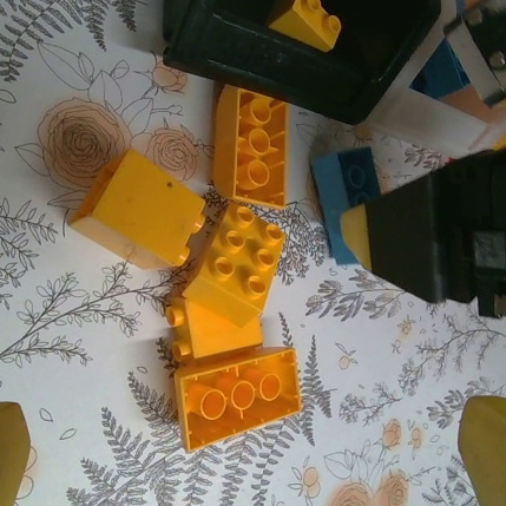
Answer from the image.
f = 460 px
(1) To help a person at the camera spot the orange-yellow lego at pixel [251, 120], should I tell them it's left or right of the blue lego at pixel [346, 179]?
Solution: left
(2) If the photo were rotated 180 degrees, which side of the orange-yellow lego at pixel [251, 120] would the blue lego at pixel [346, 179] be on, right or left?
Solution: left
